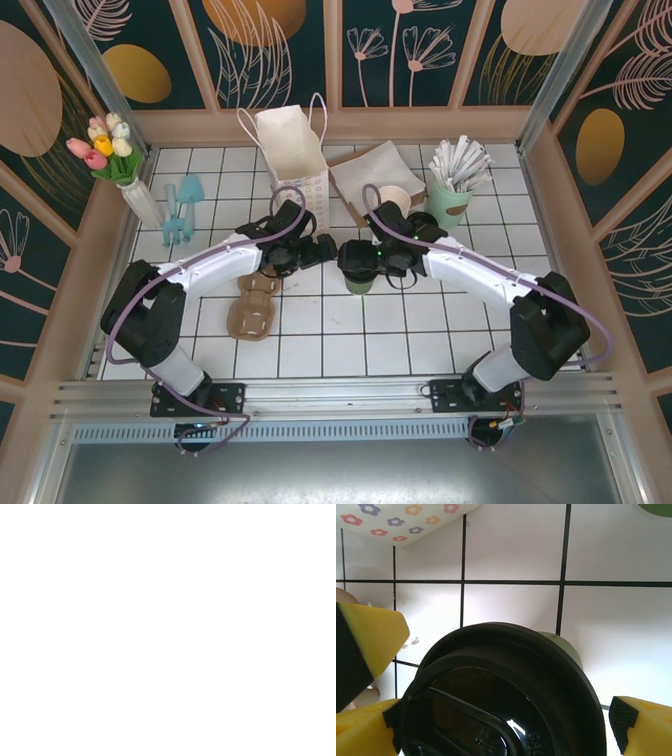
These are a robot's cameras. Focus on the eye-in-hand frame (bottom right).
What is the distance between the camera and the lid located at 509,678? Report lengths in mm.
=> 70
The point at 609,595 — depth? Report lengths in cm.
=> 16
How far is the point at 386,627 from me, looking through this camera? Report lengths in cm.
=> 10
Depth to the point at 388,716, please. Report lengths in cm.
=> 8
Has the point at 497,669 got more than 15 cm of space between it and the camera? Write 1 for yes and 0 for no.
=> 0
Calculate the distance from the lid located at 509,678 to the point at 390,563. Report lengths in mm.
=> 250
